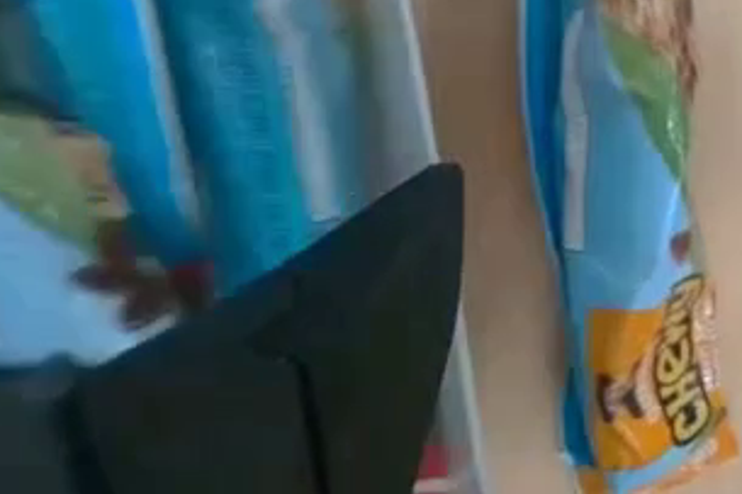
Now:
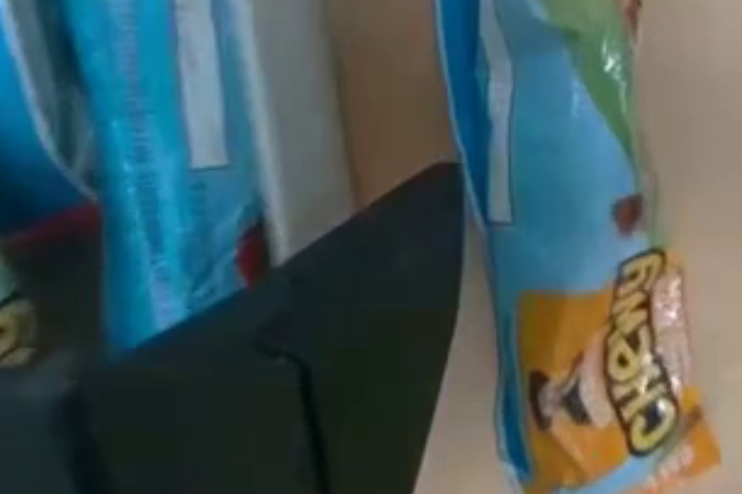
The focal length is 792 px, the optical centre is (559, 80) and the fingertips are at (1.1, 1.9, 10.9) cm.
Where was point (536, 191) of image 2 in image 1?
[604, 225]
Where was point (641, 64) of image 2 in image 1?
[695, 127]
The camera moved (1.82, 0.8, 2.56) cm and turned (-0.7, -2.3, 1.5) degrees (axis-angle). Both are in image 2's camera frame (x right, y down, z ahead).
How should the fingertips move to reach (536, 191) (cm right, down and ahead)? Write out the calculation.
Match in image 1: (604, 225)
Lens distortion: small
Without the rotation = (604, 225) rotated by (0.7, 2.3, -1.5) degrees = (640, 214)
Shift in x = 640 - 536 = 104 px
Pixels from centre = 640 - 559 = 81 px
Depth = (focal length * move right - pixels from centre * move ahead) / shift = (792 * 1.82 - 81 * 2.56) / 104 = (1441.44 - 207.36) / 104 = 1234.08 / 104 = 11.9 cm
Right of the camera = (x - centre x) * depth / focal length = (536 - 559) * 11.9 / 792 = -0.3 cm
Down from the camera = (y - centre y) * depth / focal length = (191 - 80) * 11.9 / 792 = 1.7 cm
Offset = (right, down, depth) - fingertips = (-0.3, 1.7, 11.9) - (1.1, 1.9, 10.9) = (-1.4, -0.2, 1.0) cm
Between the fingers? maybe
